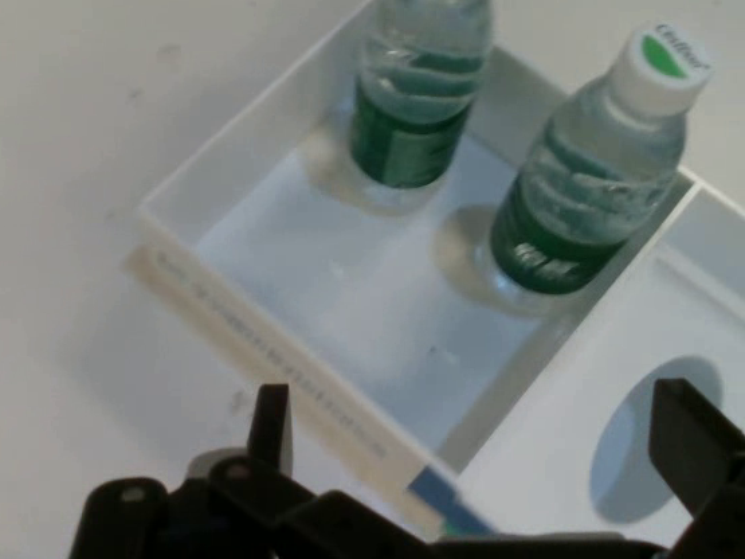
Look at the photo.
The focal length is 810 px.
<question>Can I get the width of the bottle at [600, 168]?
[a] 4 cm
[b] 6 cm</question>
<answer>b</answer>
<question>what is distance of the bottle at [600, 168] to the camera
[a] 34 cm
[b] 51 cm</question>
<answer>a</answer>
